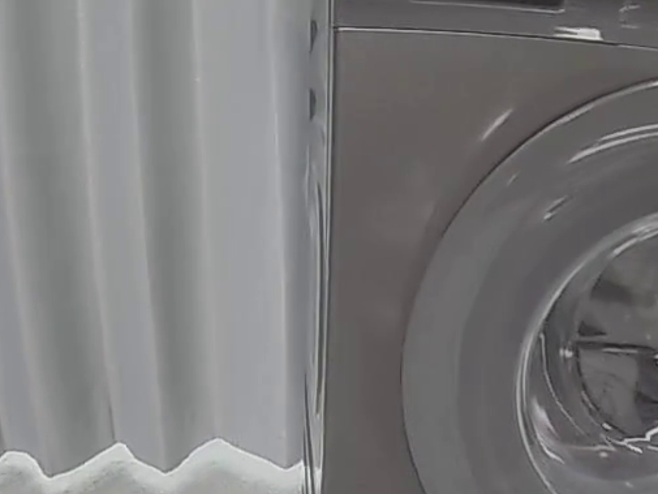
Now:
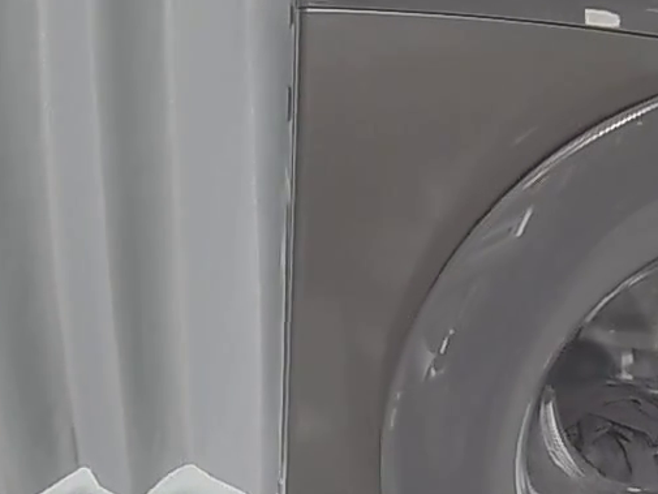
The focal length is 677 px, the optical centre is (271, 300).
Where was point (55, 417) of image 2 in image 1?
[93, 394]
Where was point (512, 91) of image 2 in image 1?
[498, 89]
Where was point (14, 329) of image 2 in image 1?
[59, 311]
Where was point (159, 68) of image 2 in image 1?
[191, 74]
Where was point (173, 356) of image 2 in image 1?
[204, 334]
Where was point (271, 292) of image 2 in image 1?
[294, 273]
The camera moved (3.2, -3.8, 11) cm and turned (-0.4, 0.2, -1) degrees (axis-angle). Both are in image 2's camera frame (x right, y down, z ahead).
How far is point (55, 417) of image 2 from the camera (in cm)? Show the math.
Match in image 1: (93, 394)
Lens distortion: too large to triangulate
Estimated depth ~ 106.1 cm
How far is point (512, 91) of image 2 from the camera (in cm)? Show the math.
Match in image 1: (498, 89)
Lens distortion: too large to triangulate
Estimated depth ~ 36.5 cm
